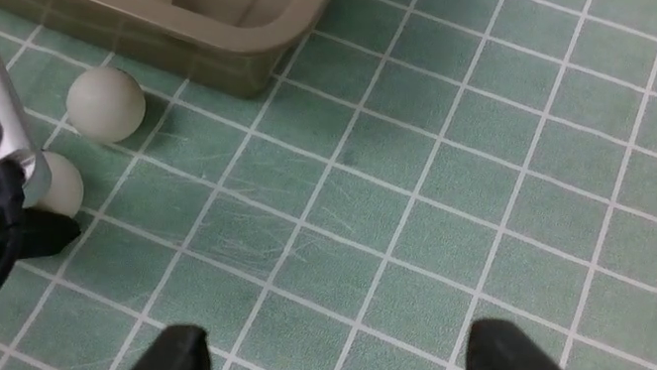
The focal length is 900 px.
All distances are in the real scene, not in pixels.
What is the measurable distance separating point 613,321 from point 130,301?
0.772 feet

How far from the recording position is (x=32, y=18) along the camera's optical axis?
515 mm

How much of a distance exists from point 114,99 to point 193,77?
0.057m

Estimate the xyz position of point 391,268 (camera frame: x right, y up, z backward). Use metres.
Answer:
(0.032, -0.042, -0.452)

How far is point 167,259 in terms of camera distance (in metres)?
0.449

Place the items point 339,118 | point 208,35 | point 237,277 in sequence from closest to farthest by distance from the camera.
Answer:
point 208,35
point 237,277
point 339,118

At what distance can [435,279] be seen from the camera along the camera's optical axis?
1.478 ft

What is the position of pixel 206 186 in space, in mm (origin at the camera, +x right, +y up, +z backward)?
(-64, -1, -471)

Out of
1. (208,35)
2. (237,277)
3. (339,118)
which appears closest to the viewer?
(208,35)

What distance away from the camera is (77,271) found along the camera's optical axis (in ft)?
1.457

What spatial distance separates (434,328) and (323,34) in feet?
0.619

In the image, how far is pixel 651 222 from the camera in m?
0.471

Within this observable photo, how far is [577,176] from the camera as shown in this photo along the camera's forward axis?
484mm

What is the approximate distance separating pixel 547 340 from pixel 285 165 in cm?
15.9

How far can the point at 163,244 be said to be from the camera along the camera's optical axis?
45.4 cm

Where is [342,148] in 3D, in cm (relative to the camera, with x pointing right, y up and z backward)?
(0.8, 2.0, -48.6)

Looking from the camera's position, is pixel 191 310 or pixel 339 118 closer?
pixel 191 310

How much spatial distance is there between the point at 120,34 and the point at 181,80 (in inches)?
1.75

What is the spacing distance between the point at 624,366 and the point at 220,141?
0.233 metres

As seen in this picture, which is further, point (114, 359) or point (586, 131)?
point (586, 131)

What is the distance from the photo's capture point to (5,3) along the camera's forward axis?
0.510m

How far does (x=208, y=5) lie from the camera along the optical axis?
530 mm

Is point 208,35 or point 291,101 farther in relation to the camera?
point 291,101
